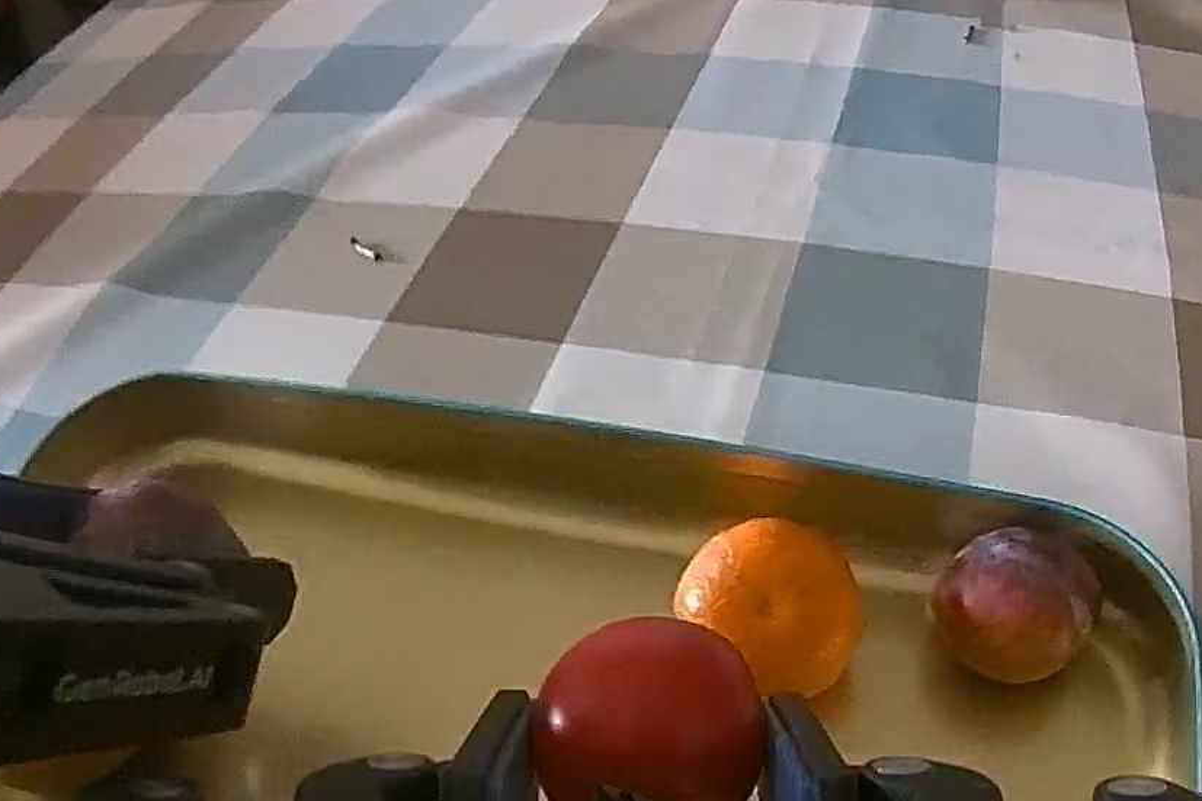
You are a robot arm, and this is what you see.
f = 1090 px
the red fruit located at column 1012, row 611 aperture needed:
4 cm
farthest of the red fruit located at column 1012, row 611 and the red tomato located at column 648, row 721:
The red fruit
